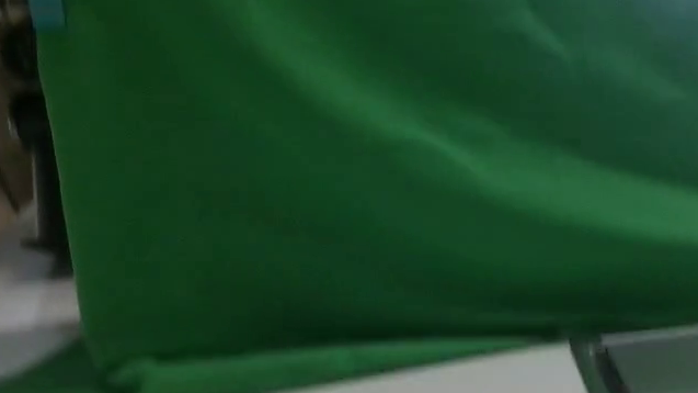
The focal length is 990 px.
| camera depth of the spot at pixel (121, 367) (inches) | 26.7 |
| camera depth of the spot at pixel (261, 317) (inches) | 25.9 |
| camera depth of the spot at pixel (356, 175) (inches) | 24.3 |
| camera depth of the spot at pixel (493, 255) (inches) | 24.7 |
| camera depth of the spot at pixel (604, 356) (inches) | 23.7 |
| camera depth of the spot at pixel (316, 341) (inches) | 26.2 |
